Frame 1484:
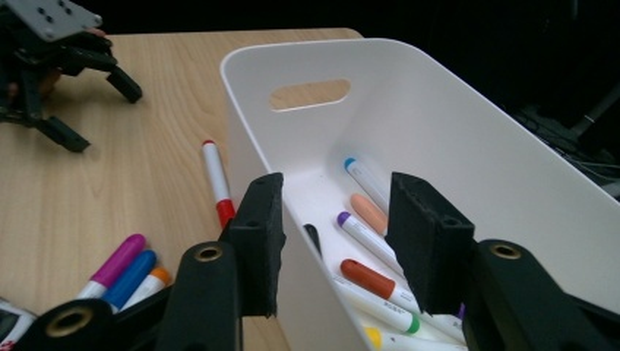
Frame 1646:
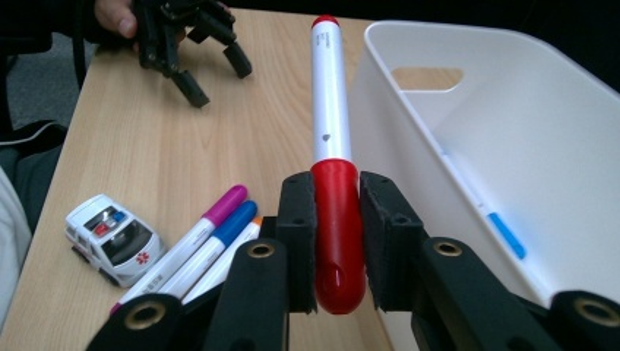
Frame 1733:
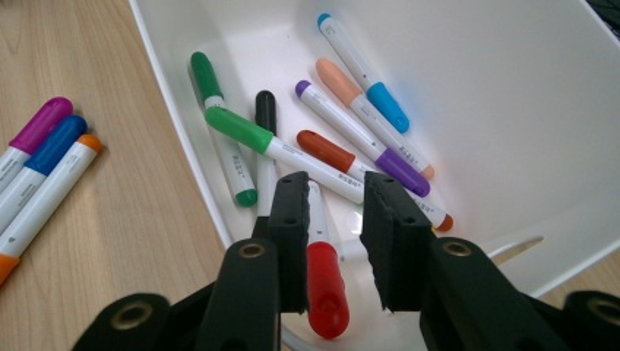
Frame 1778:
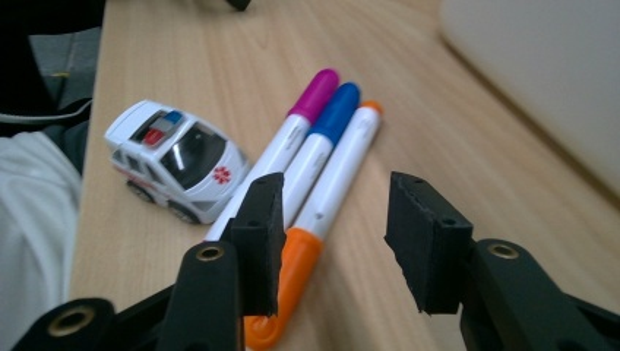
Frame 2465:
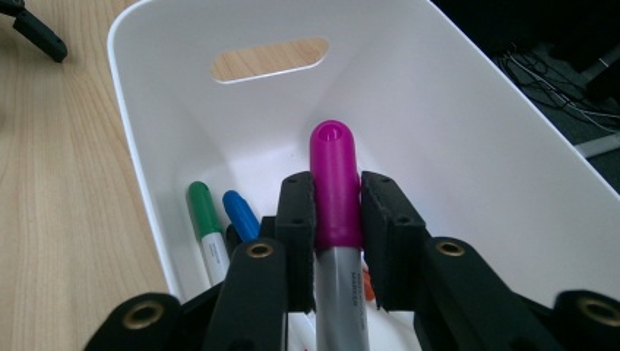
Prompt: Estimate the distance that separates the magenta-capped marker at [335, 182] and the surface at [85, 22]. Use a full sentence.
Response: The distance separating the magenta-capped marker at [335, 182] and the surface at [85, 22] is roughly 14.2 in.

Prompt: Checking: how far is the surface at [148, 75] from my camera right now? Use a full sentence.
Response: The surface at [148, 75] sits 6.3 in from the camera.

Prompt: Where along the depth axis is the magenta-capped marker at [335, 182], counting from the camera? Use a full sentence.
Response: Judging by eye, the magenta-capped marker at [335, 182] is 3.9 in from the camera.

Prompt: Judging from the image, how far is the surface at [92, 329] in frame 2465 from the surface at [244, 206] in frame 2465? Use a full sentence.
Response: The distance of the surface at [92, 329] in frame 2465 from the surface at [244, 206] in frame 2465 is about 4.8 in.

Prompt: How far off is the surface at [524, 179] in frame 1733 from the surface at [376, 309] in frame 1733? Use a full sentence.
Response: The real-world distance between the surface at [376, 309] in frame 1733 and the surface at [524, 179] in frame 1733 is approximately 5.0 in.

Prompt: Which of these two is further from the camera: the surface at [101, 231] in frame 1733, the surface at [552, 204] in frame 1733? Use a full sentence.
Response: Comparing how far the surface at [101, 231] in frame 1733 and the surface at [552, 204] in frame 1733 are from the camera, the farther is the surface at [101, 231] in frame 1733.

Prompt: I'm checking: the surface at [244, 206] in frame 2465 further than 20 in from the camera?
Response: No

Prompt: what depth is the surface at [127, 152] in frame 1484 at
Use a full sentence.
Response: Relative to the camera, the surface at [127, 152] in frame 1484 sits at a depth of 13.2 in.

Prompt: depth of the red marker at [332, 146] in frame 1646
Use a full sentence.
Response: From the lens, the red marker at [332, 146] in frame 1646 is about 4.3 in away.

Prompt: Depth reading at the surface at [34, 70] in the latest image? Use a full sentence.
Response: The surface at [34, 70] in the latest image has a depth from the camera of 11.1 in.

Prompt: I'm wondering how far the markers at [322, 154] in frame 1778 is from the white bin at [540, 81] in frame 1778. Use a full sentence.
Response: As the crow flies, the white bin at [540, 81] in frame 1778 to the markers at [322, 154] in frame 1778 is 4.5 in.

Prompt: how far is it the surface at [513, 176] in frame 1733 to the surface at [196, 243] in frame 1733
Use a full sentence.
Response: A string stretched from the surface at [513, 176] in frame 1733 to the surface at [196, 243] in frame 1733 would measure 8.4 in.

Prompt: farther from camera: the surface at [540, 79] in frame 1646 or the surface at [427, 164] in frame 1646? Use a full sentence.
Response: Depth comparison of the surface at [540, 79] in frame 1646 and the surface at [427, 164] in frame 1646: the farther is the surface at [540, 79] in frame 1646.

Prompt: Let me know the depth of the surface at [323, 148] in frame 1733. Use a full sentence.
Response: Seen from the camera, the surface at [323, 148] in frame 1733 lies at a depth of 9.5 in.

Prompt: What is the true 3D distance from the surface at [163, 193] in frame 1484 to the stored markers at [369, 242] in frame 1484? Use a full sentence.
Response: Taking depth into account, the surface at [163, 193] in frame 1484 and the stored markers at [369, 242] in frame 1484 are 8.0 in apart.

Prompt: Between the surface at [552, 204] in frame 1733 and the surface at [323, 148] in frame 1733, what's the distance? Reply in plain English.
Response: Straight-line distance, the surface at [552, 204] in frame 1733 to the surface at [323, 148] in frame 1733: 5.7 in.

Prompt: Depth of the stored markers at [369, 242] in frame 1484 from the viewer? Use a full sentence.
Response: Along the camera's viewing axis, the stored markers at [369, 242] in frame 1484 is 11.6 in out.

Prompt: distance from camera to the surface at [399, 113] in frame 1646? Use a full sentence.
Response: The surface at [399, 113] in frame 1646 has a depth from the camera of 7.0 in.

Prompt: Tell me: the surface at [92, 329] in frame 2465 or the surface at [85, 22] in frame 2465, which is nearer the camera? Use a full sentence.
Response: Looking at the surface at [92, 329] in frame 2465 and the surface at [85, 22] in frame 2465, what sits nearer the lens is the surface at [92, 329] in frame 2465.

